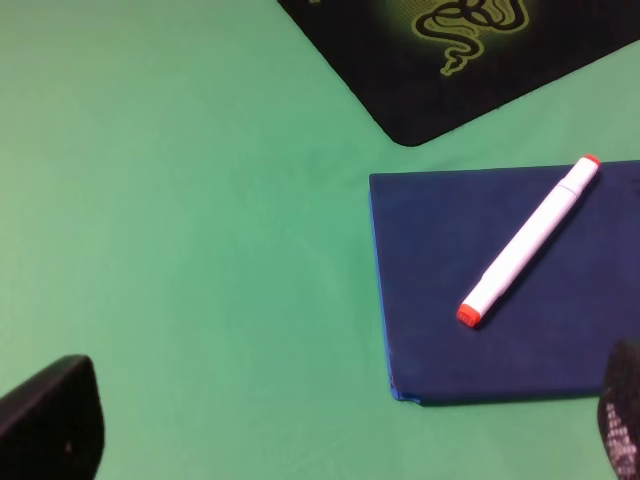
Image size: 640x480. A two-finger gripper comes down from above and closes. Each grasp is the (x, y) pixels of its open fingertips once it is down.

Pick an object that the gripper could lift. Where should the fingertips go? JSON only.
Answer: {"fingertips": [[506, 220], [558, 253]]}

